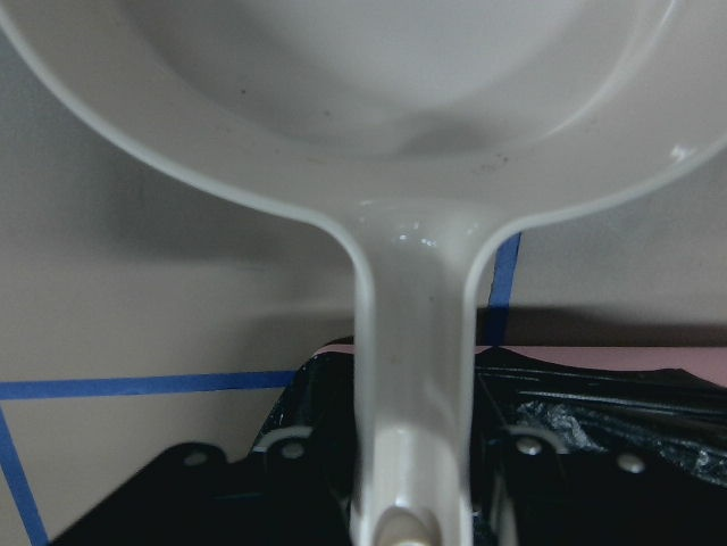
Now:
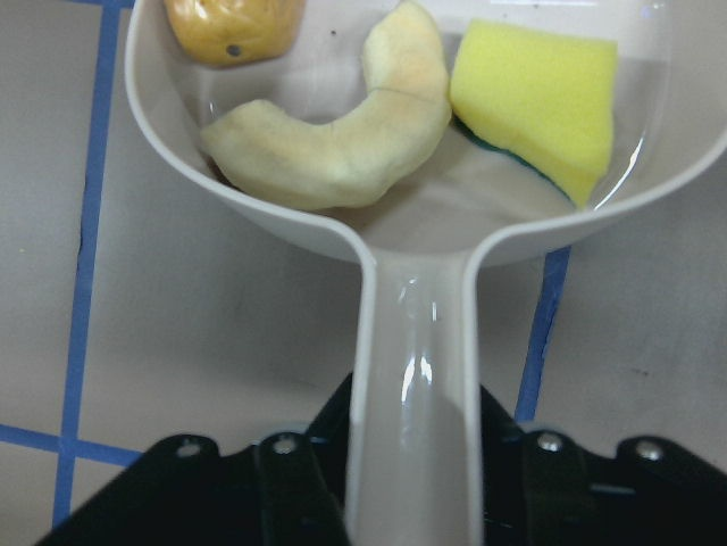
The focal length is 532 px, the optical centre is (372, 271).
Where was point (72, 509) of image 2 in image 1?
[17, 450]
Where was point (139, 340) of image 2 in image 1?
[23, 258]
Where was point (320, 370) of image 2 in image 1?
[268, 251]
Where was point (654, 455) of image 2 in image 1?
on the gripper
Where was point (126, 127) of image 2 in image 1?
out of view
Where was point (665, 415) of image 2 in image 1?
[655, 228]
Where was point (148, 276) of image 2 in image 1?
[3, 175]
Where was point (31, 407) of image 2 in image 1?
out of view
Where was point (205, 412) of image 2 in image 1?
[139, 323]
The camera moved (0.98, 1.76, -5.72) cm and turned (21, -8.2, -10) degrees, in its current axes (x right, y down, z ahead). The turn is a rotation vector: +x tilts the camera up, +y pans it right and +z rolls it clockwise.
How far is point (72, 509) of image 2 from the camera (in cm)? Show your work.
Same point in image 1: (17, 450)
Lens distortion: small
Without the rotation = (17, 450) rotated by (-21, 8.2, 10) degrees = (21, 606)
Parallax in y = 606 − 509 = 97 px
Pixels from centre = 606 − 271 = 335 px
Depth = (focal length × move down − pixels from centre × move ahead) / parallax = (532 × 1.76 − 335 × (-5.72)) / 97 = (936.32 − (-1916.2)) / 97 = 2852.52 / 97 = 29.4 cm
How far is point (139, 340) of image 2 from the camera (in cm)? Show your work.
Same point in image 1: (23, 258)
Lens distortion: small
Without the rotation = (23, 258) rotated by (-21, 8.2, 10) degrees = (103, 399)
Parallax in y = 399 − 340 = 59 px
Pixels from centre = 399 − 271 = 128 px
Depth = (focal length × move down − pixels from centre × move ahead) / parallax = (532 × 1.76 − 128 × (-5.72)) / 59 = (936.32 − (-732.16)) / 59 = 1668.48 / 59 = 28.3 cm
